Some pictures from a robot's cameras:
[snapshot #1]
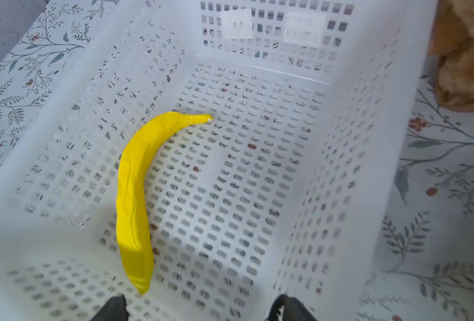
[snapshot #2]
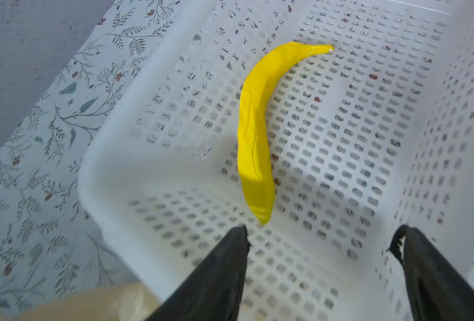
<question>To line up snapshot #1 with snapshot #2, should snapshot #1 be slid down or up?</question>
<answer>up</answer>
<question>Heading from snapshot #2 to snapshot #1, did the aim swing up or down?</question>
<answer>up</answer>
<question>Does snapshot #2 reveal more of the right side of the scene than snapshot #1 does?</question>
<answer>no</answer>
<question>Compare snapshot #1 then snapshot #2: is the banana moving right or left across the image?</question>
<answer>right</answer>
